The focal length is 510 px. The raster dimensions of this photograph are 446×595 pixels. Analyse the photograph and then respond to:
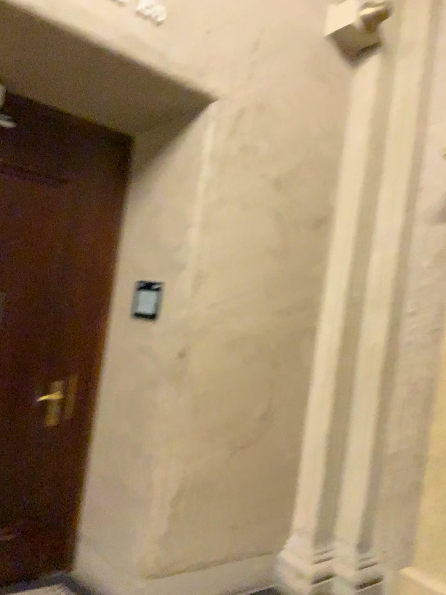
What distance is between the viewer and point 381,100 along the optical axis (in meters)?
3.30

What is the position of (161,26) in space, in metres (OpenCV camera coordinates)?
(-0.29, -1.29, 2.45)

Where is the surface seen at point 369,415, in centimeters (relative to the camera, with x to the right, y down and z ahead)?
(90, 73, 316)

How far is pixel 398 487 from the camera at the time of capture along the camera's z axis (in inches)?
121

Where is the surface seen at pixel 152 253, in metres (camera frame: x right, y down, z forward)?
(-0.39, -0.24, 2.81)

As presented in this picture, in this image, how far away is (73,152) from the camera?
280cm

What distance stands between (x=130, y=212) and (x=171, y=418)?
1.20 m

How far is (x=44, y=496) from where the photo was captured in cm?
280

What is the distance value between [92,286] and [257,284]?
0.94 metres

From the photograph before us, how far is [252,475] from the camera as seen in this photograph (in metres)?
2.99

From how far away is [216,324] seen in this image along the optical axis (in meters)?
2.78

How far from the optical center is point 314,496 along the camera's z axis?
3.13 metres

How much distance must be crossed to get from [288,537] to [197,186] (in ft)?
7.10

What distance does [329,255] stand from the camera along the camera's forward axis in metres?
3.19

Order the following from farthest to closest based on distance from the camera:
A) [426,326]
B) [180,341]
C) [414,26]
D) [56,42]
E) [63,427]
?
[414,26] > [426,326] > [63,427] > [180,341] > [56,42]

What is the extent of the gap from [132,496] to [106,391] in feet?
1.91

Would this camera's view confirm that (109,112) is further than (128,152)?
No

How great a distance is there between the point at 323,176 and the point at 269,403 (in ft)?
4.72

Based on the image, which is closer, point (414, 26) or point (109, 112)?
point (109, 112)

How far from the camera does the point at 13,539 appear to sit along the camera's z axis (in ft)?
8.86

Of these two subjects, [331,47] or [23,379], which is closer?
[23,379]

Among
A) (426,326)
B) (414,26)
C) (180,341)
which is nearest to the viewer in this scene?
(180,341)

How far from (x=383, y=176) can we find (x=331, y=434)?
65.4 inches
